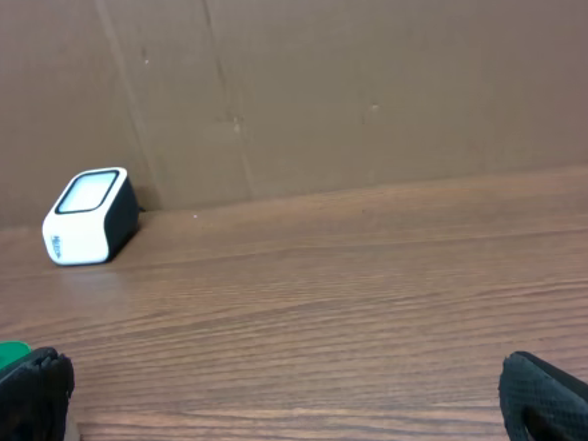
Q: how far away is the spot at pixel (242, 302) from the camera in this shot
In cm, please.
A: It's 43.1 centimeters away.
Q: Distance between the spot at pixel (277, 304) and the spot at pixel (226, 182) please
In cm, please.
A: Estimated: 28.7 centimeters.
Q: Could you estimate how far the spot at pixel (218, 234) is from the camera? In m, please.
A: Roughly 0.574 meters.
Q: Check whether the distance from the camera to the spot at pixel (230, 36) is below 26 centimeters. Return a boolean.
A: False
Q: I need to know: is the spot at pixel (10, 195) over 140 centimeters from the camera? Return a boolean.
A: False
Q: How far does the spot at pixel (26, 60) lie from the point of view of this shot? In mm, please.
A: About 610 millimeters.
